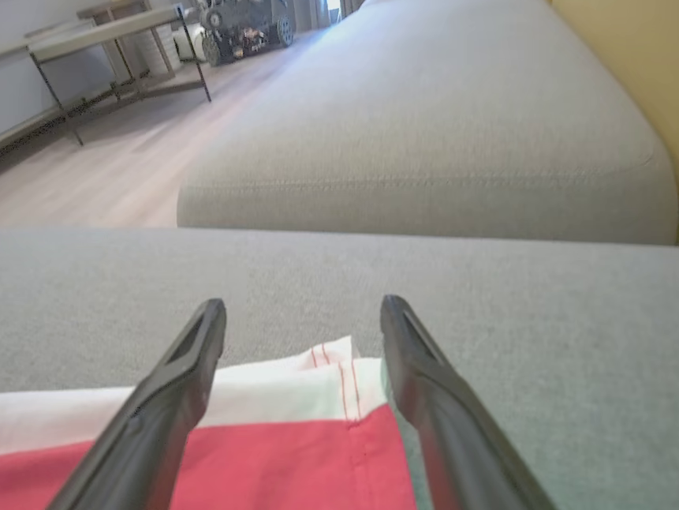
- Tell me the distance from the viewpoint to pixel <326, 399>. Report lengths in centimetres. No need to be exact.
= 14
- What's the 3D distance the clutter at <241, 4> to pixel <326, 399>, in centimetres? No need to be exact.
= 345
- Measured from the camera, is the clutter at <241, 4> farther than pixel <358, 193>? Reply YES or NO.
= YES.
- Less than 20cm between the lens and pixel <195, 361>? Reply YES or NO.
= YES.
